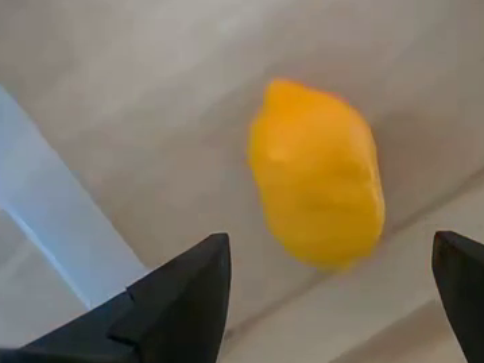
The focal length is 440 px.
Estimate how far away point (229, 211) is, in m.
0.204
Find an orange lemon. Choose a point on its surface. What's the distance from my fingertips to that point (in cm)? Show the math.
Where the fingertips would meet: pixel (328, 256), depth ≈ 11.0 cm
Orange lemon: pixel (317, 176), depth ≈ 15.1 cm
Forward = object depth - fingertip depth = 15.1 - 11.0 = 4.1 cm
Right of the fingertips ≈ 0.0 cm
Down from the fingertips ≈ -2.0 cm
Straight-line distance = √(forward² + right² + down²) = √(4.1² + 0.0² + (-2.0)²) = 4.6 cm
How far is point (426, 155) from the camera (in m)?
0.201
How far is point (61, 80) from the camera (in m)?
0.184
